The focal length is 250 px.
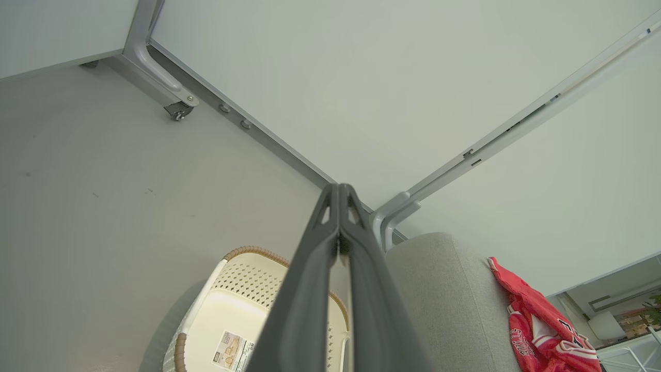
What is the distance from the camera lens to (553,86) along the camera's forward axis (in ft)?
2.240

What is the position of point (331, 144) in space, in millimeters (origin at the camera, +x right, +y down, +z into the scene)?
(5, -112, 858)

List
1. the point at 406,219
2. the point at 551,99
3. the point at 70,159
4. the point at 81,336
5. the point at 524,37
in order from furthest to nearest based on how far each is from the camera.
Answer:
the point at 406,219, the point at 551,99, the point at 524,37, the point at 70,159, the point at 81,336

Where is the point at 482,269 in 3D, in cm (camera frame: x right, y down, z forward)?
(38.9, 23.5, 63.8)

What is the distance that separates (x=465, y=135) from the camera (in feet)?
2.595

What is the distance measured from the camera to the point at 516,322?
0.524 metres

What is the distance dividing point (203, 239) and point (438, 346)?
54.8 centimetres

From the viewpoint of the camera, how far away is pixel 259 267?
19.16 inches

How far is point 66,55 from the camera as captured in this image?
468mm

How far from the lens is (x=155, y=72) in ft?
2.086

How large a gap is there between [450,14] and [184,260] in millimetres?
833

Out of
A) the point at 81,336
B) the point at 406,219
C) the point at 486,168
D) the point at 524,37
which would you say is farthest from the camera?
the point at 406,219

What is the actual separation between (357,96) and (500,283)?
0.629 meters

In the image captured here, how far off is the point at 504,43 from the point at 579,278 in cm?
119.9

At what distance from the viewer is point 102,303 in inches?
15.20

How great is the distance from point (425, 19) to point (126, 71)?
2.624ft

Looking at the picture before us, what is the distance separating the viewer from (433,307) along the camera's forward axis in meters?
0.567

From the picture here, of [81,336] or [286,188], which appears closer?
[81,336]

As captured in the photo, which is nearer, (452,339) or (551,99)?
(452,339)

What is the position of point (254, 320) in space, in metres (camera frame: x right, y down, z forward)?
(-0.159, 0.300, 0.527)

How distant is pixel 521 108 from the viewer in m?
0.728

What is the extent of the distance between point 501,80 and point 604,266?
1089 millimetres
